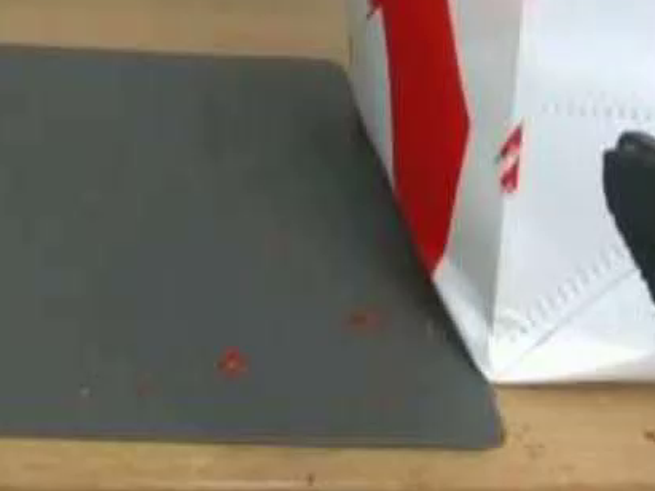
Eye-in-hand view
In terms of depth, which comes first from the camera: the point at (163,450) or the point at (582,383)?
The point at (163,450)
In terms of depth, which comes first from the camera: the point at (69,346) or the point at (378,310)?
The point at (69,346)
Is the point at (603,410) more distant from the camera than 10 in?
Yes
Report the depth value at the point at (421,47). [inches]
Roughly 13.6 in
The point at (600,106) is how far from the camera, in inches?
Roughly 12.3 in
